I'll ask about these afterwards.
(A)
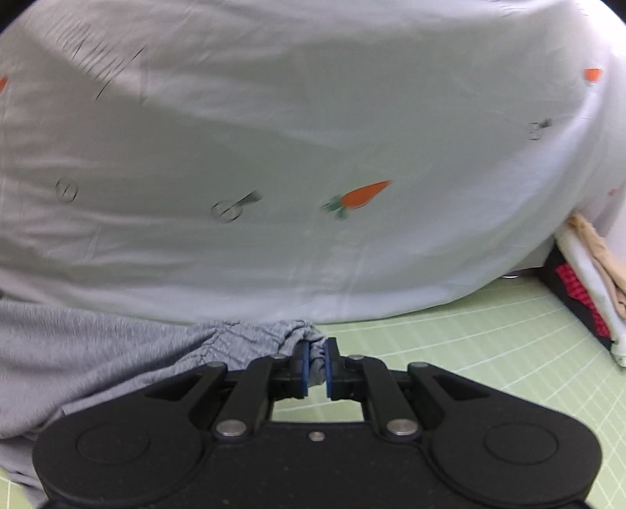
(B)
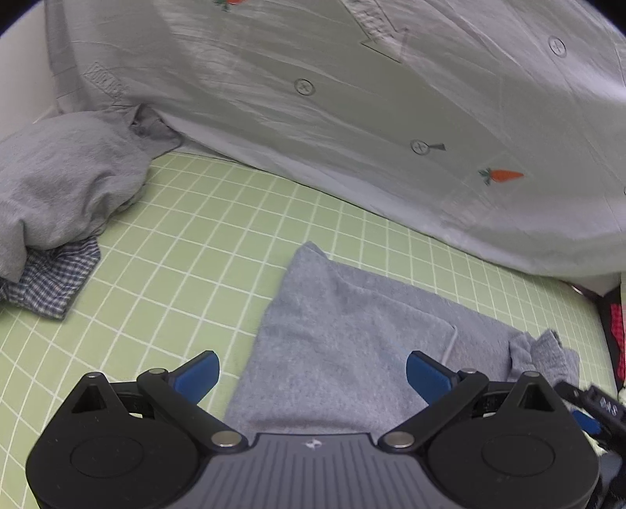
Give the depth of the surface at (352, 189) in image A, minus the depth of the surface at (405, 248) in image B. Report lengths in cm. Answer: -15.1 centimetres
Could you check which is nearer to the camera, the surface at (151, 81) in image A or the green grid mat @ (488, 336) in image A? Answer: the surface at (151, 81) in image A
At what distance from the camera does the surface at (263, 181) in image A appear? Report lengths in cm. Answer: 24.6 centimetres
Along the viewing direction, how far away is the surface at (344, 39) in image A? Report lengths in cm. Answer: 17.1 centimetres
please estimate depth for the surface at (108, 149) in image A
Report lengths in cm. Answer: 18.1 centimetres
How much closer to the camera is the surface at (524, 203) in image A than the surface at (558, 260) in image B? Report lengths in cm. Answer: 10.5 centimetres
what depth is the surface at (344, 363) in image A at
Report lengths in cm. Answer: 10.2 centimetres
